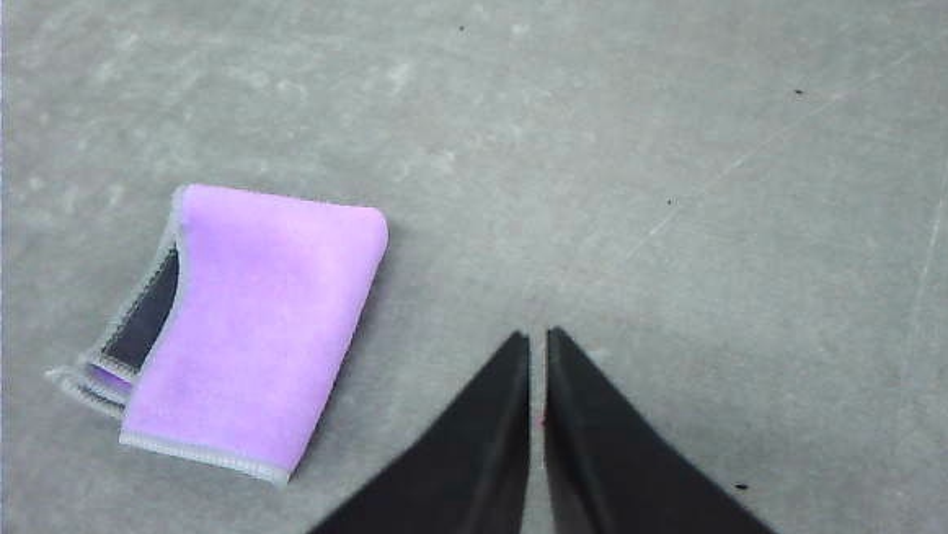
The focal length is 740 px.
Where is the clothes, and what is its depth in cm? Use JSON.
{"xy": [252, 330], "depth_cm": 35.7}
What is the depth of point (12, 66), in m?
0.49
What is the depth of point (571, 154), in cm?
43.7
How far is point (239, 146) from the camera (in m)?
0.45
